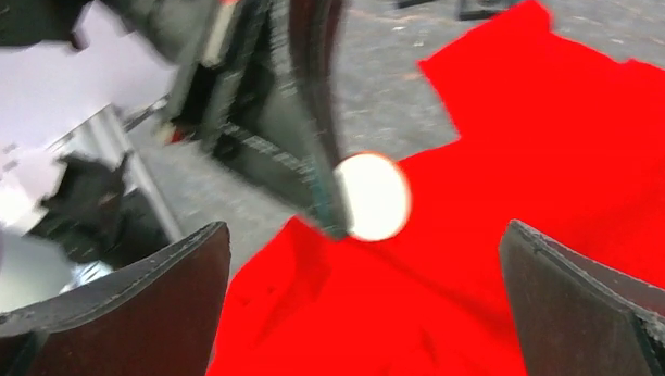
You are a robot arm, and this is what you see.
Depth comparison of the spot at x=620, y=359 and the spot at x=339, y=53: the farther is the spot at x=339, y=53.
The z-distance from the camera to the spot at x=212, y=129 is 23.8 centimeters.
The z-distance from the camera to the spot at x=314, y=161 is 22.9 centimeters.
